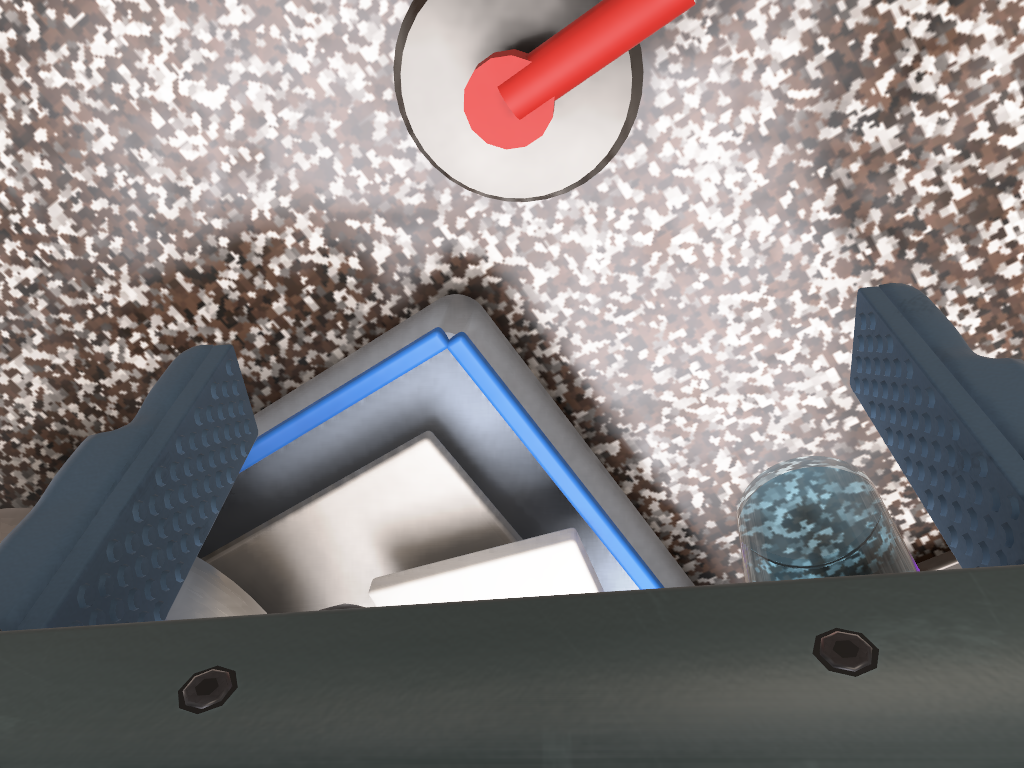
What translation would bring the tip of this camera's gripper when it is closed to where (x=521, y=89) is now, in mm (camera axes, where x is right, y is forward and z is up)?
(-3, 102, 84)

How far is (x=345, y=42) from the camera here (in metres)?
0.307

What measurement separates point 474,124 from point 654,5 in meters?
0.063

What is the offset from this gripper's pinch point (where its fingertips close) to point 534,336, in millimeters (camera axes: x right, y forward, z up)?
(4, 194, 15)

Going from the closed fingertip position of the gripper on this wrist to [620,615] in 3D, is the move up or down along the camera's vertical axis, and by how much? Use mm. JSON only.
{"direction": "down", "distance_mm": 23}

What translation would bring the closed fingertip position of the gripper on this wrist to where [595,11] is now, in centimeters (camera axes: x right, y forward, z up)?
(1.9, 9.4, 10.4)

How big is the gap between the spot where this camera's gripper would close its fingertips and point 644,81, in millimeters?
177

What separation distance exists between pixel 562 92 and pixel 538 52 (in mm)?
13

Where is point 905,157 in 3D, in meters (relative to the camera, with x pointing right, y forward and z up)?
(0.137, 0.310, 0.079)

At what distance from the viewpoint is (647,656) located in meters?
0.070

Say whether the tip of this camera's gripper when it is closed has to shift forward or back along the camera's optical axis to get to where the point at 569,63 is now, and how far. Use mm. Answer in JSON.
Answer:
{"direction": "forward", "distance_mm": 97}

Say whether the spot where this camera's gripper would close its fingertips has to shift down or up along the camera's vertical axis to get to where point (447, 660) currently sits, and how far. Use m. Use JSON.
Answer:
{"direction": "down", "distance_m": 0.026}

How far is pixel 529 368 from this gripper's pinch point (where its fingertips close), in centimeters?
20.1

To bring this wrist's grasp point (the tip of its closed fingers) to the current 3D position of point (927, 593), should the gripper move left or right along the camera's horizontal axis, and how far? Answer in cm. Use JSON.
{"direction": "right", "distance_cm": 2.8}

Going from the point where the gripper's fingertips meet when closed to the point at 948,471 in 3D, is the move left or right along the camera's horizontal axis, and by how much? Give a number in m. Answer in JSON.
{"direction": "right", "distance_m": 0.054}

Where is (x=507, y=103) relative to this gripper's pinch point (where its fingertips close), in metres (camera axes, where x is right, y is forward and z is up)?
(-0.007, 0.105, 0.081)

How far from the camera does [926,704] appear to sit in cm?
6.3

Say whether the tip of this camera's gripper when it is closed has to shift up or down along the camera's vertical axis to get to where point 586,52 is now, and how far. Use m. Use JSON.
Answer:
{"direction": "up", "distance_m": 0.093}

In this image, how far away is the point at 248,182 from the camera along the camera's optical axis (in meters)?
0.335

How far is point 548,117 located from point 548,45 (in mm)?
21
